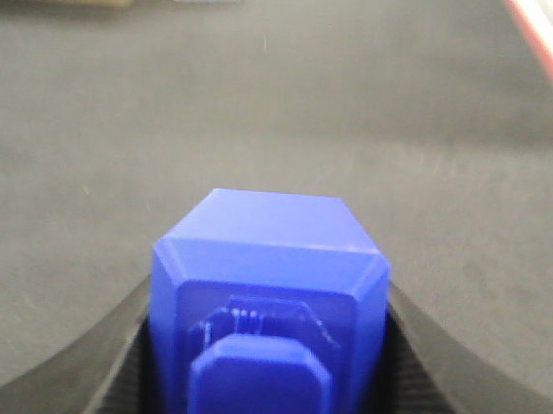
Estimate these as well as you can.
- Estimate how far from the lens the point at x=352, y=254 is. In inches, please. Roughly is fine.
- About 4 in.
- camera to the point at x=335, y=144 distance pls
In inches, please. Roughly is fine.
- About 25 in.
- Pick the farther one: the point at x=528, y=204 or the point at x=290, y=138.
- The point at x=290, y=138.
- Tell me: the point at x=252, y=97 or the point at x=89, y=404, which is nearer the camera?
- The point at x=89, y=404.
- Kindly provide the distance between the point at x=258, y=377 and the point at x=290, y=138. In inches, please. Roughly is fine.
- About 22 in.
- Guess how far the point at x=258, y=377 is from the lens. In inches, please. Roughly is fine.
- About 3 in.
